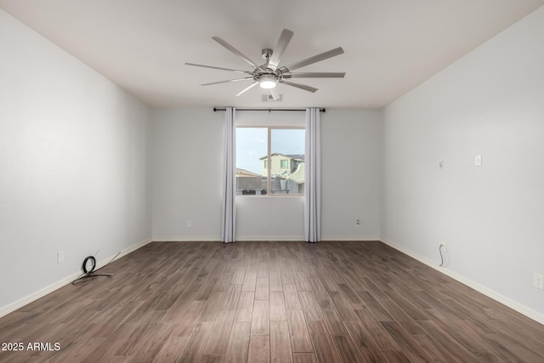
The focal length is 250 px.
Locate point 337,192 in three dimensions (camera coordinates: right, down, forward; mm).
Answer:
(1308, 219, 5059)

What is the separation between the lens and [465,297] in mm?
2531

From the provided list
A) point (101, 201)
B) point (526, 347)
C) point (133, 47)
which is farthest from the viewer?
point (101, 201)

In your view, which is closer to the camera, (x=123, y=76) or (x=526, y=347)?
(x=526, y=347)

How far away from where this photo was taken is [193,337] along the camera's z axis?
73.2 inches

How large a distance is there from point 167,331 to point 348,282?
193 cm

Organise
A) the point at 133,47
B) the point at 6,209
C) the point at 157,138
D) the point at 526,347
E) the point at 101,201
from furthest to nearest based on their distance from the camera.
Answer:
the point at 157,138, the point at 101,201, the point at 133,47, the point at 6,209, the point at 526,347

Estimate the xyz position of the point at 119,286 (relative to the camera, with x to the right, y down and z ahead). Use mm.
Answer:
(-1660, 1146, 2771)

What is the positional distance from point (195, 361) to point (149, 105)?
15.0 ft

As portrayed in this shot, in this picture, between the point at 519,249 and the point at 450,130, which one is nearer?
the point at 519,249

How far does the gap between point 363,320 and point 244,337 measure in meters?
0.97

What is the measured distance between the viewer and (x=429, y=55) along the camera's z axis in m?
2.89

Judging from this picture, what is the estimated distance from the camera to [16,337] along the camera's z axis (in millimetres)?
1828

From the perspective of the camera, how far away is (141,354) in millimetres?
1653

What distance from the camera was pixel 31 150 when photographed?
2.41m

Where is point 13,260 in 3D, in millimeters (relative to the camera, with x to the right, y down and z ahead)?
(-2262, 691, 2227)

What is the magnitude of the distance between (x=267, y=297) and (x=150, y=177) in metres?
3.57

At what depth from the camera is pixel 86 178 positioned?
317cm

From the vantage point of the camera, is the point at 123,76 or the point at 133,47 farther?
the point at 123,76

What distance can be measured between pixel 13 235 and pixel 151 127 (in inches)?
125

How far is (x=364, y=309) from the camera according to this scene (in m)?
2.27

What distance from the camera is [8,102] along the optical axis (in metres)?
2.20

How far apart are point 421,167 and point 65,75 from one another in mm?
4687
